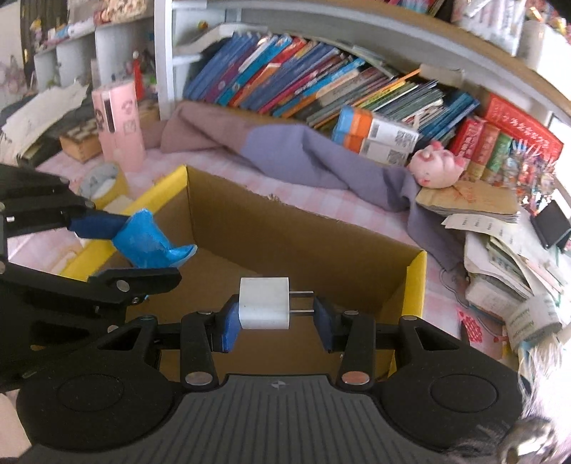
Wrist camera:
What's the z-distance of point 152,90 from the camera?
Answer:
24 inches
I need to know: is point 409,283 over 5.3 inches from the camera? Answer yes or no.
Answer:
yes
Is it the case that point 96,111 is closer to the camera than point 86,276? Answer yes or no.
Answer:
no
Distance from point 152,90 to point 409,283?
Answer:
30 inches
